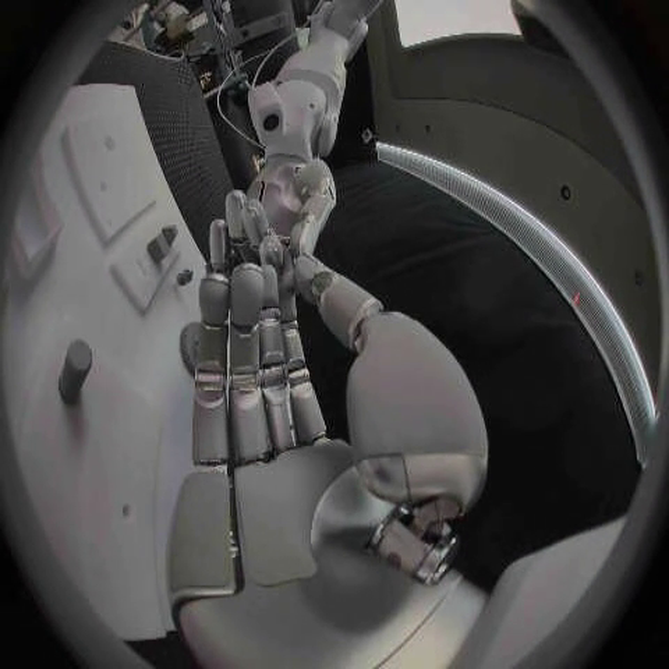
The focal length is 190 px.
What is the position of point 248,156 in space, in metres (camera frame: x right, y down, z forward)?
(-0.573, -0.997, 1.021)

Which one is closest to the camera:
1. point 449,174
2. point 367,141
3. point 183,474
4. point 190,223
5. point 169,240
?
point 183,474

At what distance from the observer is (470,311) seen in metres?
0.80

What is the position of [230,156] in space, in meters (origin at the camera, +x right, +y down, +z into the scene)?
(-0.653, -0.929, 0.915)

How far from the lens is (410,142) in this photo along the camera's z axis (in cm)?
170.0

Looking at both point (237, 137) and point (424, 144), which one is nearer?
point (237, 137)

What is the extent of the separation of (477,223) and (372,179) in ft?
4.30

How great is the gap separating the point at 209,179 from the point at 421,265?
3.577ft

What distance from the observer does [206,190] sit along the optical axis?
0.32 m

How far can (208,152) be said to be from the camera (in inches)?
13.48

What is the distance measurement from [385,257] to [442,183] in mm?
1211

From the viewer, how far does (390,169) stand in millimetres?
2064

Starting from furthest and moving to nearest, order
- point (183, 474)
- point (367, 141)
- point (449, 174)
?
point (367, 141) → point (449, 174) → point (183, 474)

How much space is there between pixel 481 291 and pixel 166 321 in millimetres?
1241

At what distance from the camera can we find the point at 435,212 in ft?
4.28

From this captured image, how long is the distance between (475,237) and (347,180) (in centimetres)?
162.8

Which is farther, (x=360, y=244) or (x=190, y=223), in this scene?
(x=360, y=244)

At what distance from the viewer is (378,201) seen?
1.57m

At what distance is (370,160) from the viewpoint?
7.864 feet

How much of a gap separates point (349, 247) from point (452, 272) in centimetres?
69.9

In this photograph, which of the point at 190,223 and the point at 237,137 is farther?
the point at 237,137

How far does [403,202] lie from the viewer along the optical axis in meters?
1.48

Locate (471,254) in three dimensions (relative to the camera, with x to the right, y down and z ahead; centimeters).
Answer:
(93.6, -41.7, 98.5)
